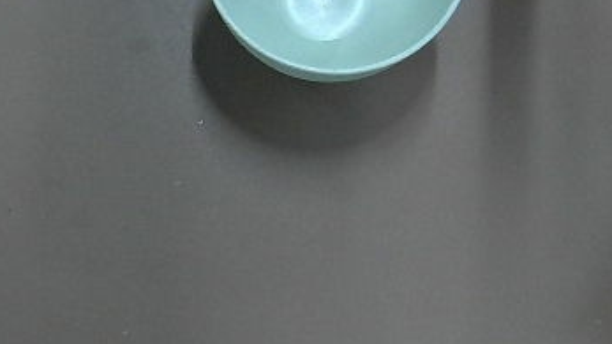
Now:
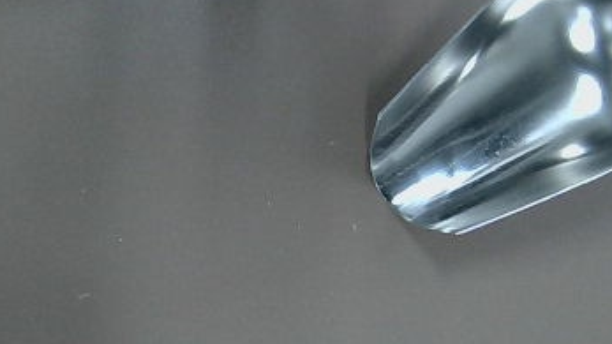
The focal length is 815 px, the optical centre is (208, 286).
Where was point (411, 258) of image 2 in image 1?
out of view
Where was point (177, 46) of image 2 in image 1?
[454, 231]
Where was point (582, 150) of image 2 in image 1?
out of view
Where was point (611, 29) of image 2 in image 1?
out of view
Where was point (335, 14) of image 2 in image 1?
[600, 205]
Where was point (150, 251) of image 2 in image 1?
out of view
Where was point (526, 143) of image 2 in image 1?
out of view
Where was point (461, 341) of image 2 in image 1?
out of view
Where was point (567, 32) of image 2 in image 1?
out of view
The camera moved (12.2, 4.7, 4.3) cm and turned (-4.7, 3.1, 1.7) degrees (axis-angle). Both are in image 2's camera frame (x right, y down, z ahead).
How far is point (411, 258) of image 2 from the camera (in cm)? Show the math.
In image 1: out of view, so can't triangulate
Estimated depth ~ 39.5 cm
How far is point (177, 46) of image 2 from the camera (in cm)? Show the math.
In image 1: (454, 231)
Lens distortion: small
Corrected for the turn = (454, 231) rotated by (4.7, -3.1, -1.7) degrees = (406, 158)
Disparity in x = 406 - 177 = 229 px
Pixels from centre = 406 - 208 = 198 px
Depth = (focal length * move right - pixels from centre * move ahead) / disparity = (815 * 12.2 - 198 * 4.3) / 229 = (9943 - 851.4) / 229 = 9091.6 / 229 = 39.7 cm
